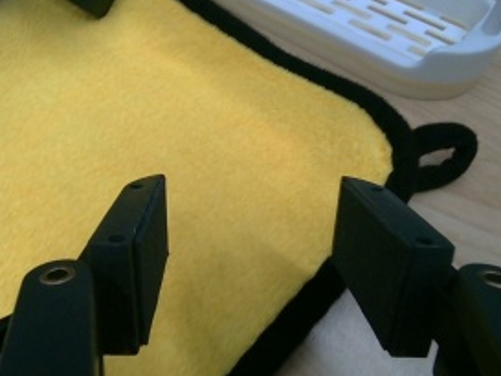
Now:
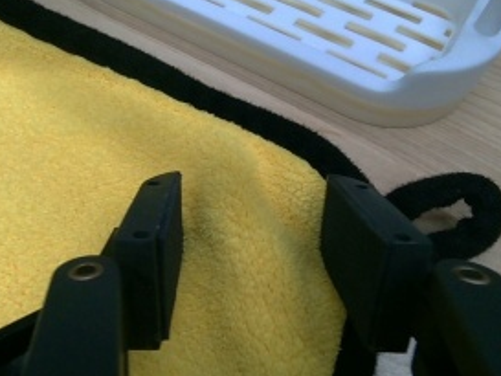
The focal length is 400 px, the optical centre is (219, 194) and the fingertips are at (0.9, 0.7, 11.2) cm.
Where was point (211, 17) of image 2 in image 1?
[289, 11]
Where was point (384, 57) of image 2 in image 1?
[413, 49]
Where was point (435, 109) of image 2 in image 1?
[448, 86]
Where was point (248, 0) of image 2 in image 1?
[317, 5]
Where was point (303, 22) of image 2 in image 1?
[355, 21]
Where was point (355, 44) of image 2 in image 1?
[392, 39]
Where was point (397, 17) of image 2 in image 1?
[427, 25]
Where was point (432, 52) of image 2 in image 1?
[448, 46]
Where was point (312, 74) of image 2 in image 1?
[359, 54]
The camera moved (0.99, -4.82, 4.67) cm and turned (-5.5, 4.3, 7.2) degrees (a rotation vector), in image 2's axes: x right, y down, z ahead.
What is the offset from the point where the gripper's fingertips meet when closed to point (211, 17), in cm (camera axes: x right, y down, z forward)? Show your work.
In image 1: (289, 11)
Lens distortion: small
Corrected for the turn = (289, 11) rotated by (5.5, -4.3, -7.2) degrees = (234, -42)
Parallax in y = -42 - 17 = -59 px
Pixels from centre = -42 - 194 = -236 px
Depth = (focal length * move down - pixels from centre * move ahead) / parallax = (400 * (-4.82) - (-236) * 4.67) / (-59) = (-1928 - (-1102.12)) / (-59) = -825.88 / (-59) = 14.0 cm
Right of the camera = (x - centre x) * depth / focal length = (211 - 219) * 14.0 / 400 = -0.3 cm
Down from the camera = (y - centre y) * depth / focal length = (17 - 194) * 14.0 / 400 = -6.2 cm
From the fingertips = (right, down, depth) - fingertips = (-0.3, -6.2, 14.0) - (0.9, 0.7, 11.2) = (-1.2, -6.9, 2.8) cm
Would the fingertips close on that exact spot? no
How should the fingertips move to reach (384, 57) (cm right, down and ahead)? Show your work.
In image 1: (413, 49)
Lens distortion: small
Corrected for the turn = (413, 49) rotated by (5.5, -4.3, -7.2) degrees = (363, -13)
Parallax in y = -13 - 57 = -70 px
Pixels from centre = -13 - 194 = -207 px
Depth = (focal length * move down - pixels from centre * move ahead) / parallax = (400 * (-4.82) - (-207) * 4.67) / (-70) = (-1928 - (-966.69)) / (-70) = -961.31 / (-70) = 13.7 cm
Right of the camera = (x - centre x) * depth / focal length = (384 - 219) * 13.7 / 400 = 5.7 cm
Down from the camera = (y - centre y) * depth / focal length = (57 - 194) * 13.7 / 400 = -4.7 cm
From the fingertips = (right, down, depth) - fingertips = (5.7, -4.7, 13.7) - (0.9, 0.7, 11.2) = (4.8, -5.4, 2.5) cm
Would the fingertips close on that exact spot? no
